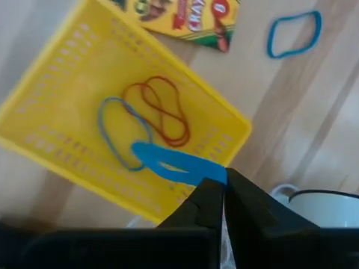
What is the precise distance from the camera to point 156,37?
8.63 inches

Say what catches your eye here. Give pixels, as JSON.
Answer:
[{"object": "bluish band", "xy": [117, 131]}, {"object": "red band", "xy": [161, 108]}, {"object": "blue rubber band", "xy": [174, 162]}]

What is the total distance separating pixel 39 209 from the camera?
234mm

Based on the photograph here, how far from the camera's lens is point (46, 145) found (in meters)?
0.189

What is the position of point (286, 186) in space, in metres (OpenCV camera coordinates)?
(0.131, 0.063, 0.284)

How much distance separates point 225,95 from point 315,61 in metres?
0.115

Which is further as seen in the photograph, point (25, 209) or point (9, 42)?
point (25, 209)

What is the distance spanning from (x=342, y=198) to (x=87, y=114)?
234 millimetres

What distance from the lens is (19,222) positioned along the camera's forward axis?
0.763 ft

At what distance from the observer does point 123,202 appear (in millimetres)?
191

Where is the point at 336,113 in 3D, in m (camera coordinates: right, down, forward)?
(0.197, -0.027, 0.284)

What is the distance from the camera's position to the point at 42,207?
0.770 feet

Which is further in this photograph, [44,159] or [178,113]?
[178,113]

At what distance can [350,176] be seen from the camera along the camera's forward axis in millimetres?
316

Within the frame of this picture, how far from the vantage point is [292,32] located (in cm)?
24.7

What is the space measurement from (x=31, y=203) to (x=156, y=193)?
0.369 ft

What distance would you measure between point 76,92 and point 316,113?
260 millimetres
